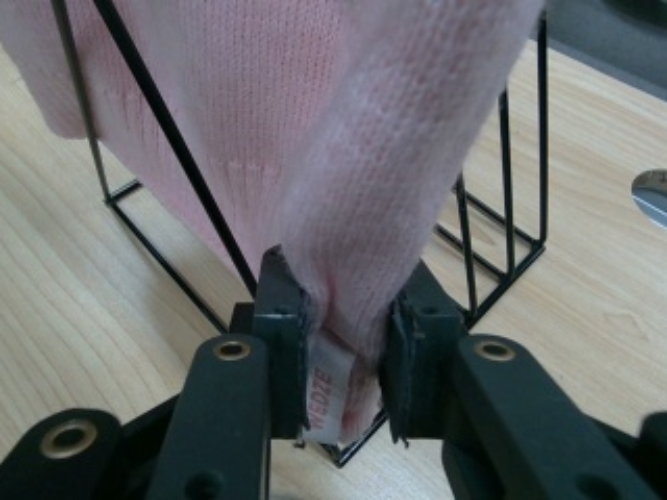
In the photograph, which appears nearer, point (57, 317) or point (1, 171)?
point (57, 317)

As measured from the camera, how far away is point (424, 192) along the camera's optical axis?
0.229 ft

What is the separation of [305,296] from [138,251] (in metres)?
0.185

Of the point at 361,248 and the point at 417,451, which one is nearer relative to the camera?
the point at 361,248

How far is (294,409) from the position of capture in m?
0.078

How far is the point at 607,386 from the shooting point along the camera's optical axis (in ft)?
0.718

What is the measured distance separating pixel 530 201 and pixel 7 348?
29.1cm

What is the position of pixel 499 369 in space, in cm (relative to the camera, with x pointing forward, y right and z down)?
(6.6, 2.3, 1.7)

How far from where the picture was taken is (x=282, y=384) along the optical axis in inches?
3.03

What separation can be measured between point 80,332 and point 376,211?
0.198m

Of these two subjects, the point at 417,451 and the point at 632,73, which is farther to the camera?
the point at 632,73

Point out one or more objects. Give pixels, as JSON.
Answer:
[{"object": "wire stand", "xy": [186, 157]}]

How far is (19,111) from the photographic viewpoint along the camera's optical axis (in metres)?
0.289

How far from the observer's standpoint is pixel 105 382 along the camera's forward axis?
0.658 feet

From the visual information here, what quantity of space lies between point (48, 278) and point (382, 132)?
22.8cm

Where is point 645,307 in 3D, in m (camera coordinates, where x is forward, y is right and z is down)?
(0.243, 0.159, 0.029)

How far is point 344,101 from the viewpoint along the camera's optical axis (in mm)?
65

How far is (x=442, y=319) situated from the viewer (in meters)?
0.076
